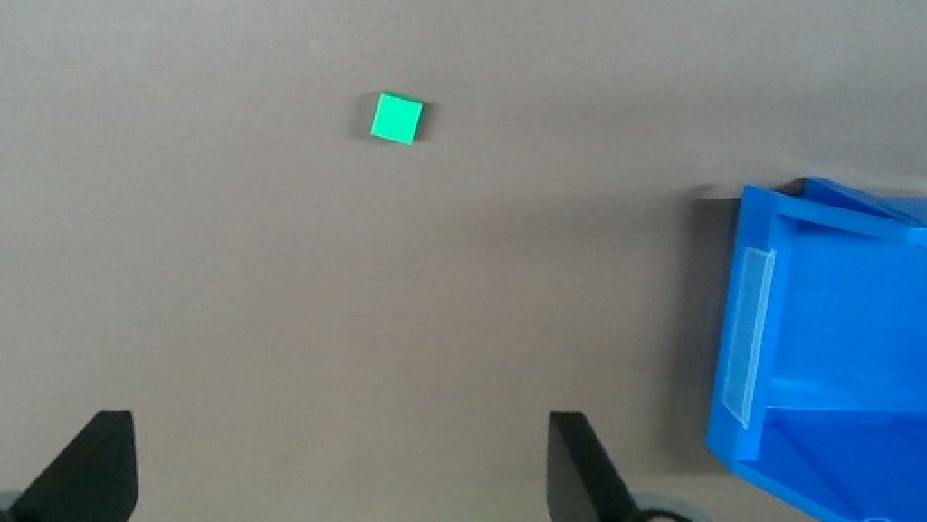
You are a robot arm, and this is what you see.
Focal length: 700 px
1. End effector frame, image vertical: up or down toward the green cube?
Up, toward the green cube.
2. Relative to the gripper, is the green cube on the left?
No.
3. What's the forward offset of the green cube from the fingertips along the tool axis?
41.8 centimeters ahead.
